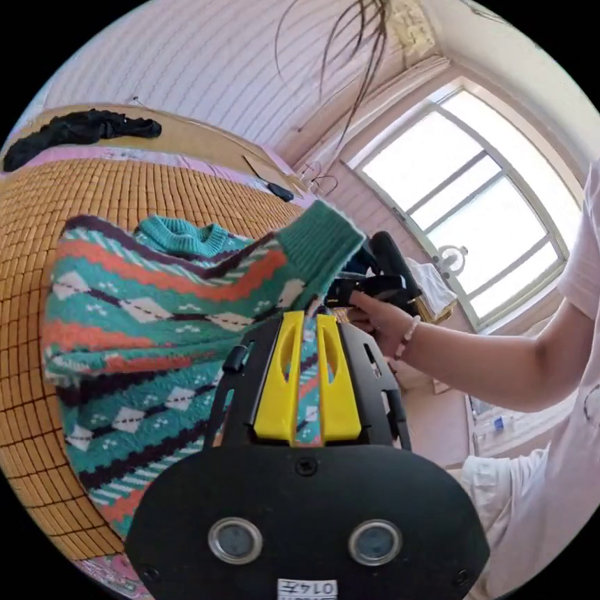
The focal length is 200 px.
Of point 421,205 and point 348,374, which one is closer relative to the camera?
point 348,374

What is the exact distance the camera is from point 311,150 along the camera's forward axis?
1773 millimetres

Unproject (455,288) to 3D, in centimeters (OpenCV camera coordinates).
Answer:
(141.3, -13.0, 143.6)

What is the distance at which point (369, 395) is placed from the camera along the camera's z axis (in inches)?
2.69

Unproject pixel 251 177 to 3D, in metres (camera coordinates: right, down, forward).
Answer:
(-0.255, -0.622, 0.876)

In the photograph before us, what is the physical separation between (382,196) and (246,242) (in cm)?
181.0

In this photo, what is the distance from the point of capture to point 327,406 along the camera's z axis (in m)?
0.066

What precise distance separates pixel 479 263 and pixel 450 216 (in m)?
0.528

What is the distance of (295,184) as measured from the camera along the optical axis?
1.310 meters

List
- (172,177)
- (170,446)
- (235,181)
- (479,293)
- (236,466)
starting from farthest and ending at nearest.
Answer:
(479,293)
(235,181)
(172,177)
(170,446)
(236,466)

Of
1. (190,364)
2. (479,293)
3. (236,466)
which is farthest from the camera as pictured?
(479,293)

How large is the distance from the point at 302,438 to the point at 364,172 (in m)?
2.395

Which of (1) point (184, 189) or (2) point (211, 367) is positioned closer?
(2) point (211, 367)

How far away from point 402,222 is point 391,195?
0.396m

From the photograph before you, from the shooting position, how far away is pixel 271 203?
0.815 metres

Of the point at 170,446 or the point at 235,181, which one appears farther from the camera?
the point at 235,181

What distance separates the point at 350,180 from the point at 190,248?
2050 mm

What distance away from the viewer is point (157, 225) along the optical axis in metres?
0.304

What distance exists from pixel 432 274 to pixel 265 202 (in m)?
0.795

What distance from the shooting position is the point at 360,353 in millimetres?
88

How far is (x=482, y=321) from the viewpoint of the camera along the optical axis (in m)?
1.346

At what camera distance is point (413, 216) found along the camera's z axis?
167.8 centimetres

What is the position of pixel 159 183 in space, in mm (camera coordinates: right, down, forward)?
(-411, -340, 431)
